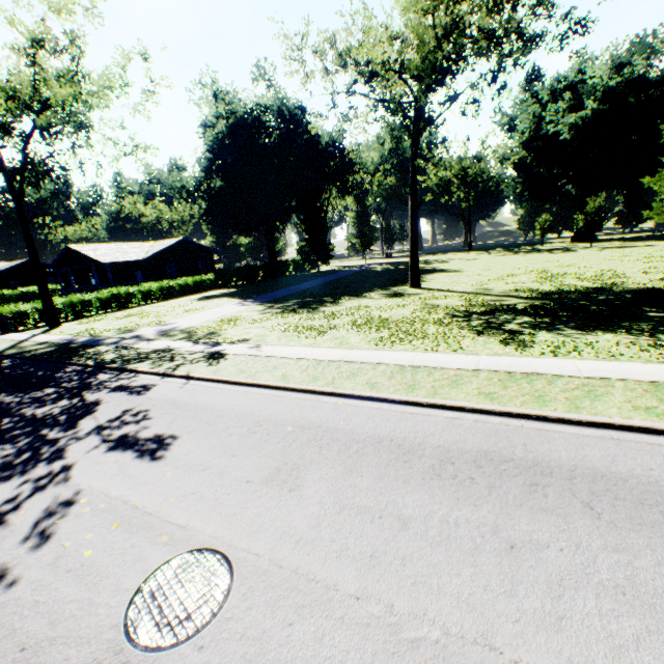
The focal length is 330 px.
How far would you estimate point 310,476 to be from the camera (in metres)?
5.46

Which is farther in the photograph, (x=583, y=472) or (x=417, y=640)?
(x=583, y=472)

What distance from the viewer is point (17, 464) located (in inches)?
266

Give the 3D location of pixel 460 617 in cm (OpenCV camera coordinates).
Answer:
(125, 278, 323)

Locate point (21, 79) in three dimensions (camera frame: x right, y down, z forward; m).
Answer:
(-18.51, -15.05, 19.78)

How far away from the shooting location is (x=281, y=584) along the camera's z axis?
374 centimetres

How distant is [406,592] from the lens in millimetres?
3512

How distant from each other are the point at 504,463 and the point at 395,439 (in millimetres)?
1826

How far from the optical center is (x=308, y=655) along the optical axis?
306 centimetres

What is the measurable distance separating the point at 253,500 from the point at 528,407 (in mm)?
5488

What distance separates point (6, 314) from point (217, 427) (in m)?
26.8

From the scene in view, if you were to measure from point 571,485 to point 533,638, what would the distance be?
7.89ft

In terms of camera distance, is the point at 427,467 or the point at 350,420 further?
the point at 350,420

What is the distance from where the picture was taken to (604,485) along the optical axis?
15.3 feet

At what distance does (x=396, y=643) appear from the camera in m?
3.08

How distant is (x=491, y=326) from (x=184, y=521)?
11.9 meters

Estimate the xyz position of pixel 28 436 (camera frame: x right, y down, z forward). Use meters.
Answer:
(-7.23, 2.49, 7.91)

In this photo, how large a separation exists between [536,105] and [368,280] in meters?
46.4

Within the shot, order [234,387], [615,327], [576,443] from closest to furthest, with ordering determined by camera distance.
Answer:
[576,443] < [234,387] < [615,327]

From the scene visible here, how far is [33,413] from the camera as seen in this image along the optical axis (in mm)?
9227

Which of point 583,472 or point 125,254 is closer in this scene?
point 583,472

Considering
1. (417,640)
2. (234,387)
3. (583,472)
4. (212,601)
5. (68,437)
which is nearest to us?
(417,640)

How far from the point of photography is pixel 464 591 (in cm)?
346
